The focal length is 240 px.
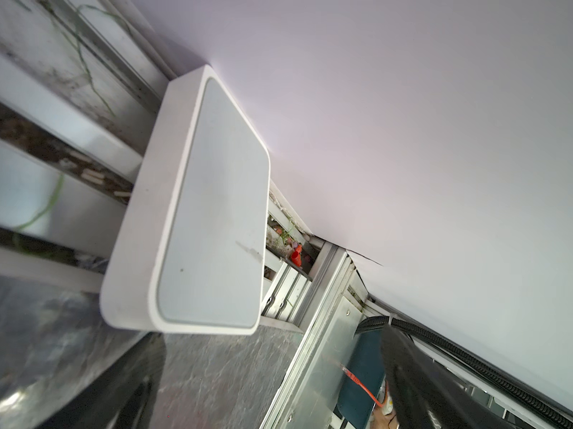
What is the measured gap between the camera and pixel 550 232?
0.10m

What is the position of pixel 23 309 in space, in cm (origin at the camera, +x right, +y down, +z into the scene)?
(-7.3, 2.5, 6.4)

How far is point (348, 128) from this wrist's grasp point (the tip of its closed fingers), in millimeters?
87

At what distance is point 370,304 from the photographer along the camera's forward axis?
523mm

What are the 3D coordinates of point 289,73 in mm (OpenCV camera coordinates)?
(1, -49, 88)

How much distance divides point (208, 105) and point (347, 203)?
0.11 meters

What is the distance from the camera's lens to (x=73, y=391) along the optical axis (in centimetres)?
8.3

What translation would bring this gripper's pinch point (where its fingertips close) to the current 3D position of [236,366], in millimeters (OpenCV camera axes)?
(-29, 53, 77)

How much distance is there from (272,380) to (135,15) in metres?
0.28

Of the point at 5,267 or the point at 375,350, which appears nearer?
the point at 5,267

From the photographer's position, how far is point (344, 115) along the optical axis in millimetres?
95

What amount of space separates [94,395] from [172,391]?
0.07 metres

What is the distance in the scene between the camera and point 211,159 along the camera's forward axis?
3.88 inches

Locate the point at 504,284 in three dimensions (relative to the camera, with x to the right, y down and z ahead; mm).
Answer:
(139, 42, 164)

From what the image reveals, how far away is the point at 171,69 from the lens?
0.12 m

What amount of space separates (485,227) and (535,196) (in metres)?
0.03

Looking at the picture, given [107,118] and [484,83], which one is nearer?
[484,83]

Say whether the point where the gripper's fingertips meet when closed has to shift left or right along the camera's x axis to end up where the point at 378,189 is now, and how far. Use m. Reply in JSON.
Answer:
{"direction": "right", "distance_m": 0.056}

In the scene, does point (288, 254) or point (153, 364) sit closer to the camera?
point (153, 364)

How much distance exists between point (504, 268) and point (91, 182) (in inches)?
8.19

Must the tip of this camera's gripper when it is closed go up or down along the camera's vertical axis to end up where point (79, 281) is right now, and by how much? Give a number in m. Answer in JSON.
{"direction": "up", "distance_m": 0.026}

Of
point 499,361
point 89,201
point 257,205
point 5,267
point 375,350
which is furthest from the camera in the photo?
point 375,350

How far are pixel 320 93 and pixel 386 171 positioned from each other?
0.161 ft

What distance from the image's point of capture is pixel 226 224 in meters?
0.11

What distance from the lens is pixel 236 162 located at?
0.12m

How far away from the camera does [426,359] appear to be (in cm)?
7.6

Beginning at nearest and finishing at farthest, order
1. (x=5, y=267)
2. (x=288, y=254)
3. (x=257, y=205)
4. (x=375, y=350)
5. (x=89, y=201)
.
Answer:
(x=5, y=267), (x=89, y=201), (x=257, y=205), (x=288, y=254), (x=375, y=350)
